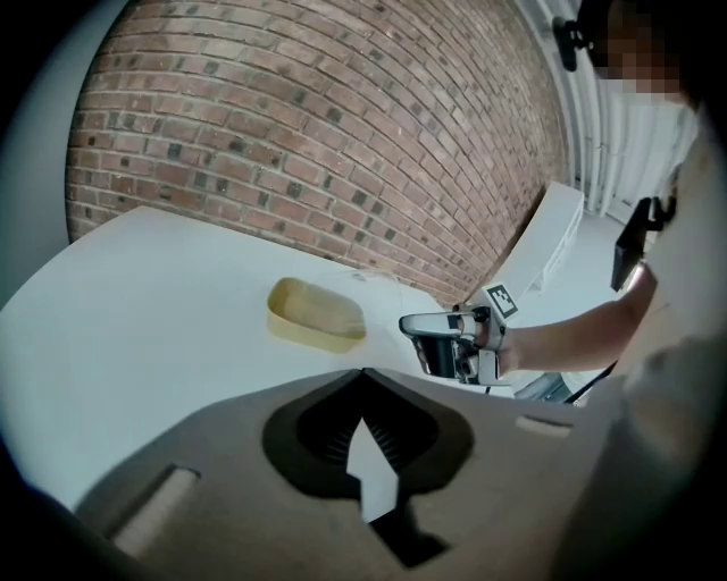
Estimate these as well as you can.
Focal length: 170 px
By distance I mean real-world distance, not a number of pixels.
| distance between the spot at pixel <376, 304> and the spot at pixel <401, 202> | 37.9 cm. |
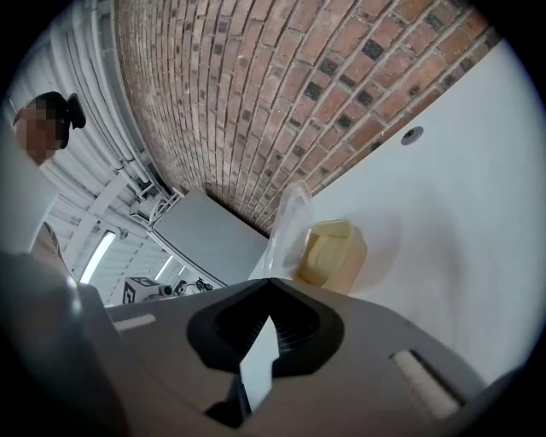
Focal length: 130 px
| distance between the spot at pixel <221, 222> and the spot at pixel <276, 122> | 84.9 cm. |
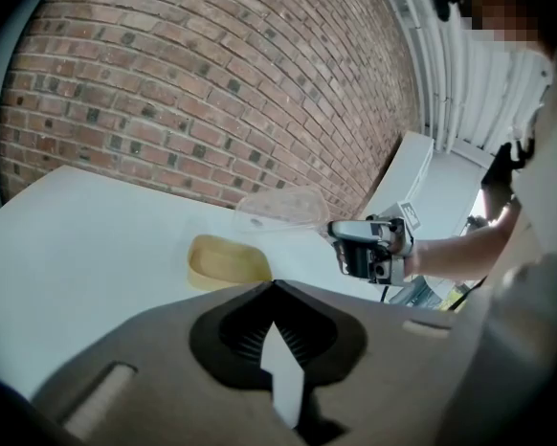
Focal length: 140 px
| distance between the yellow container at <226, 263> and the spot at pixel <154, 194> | 32.7 cm. |
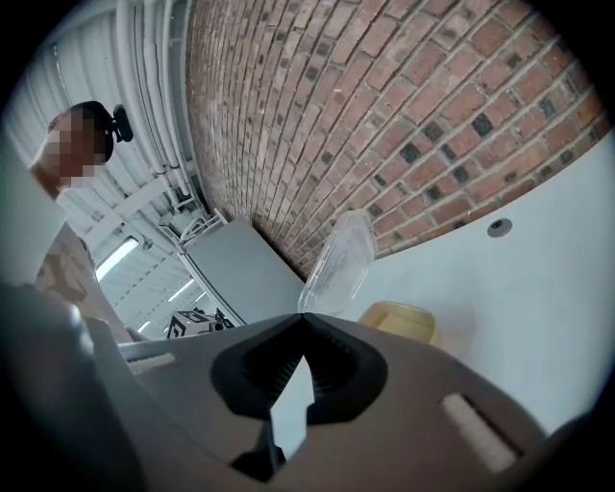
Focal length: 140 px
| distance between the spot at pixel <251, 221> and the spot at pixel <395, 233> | 113.8 cm. |
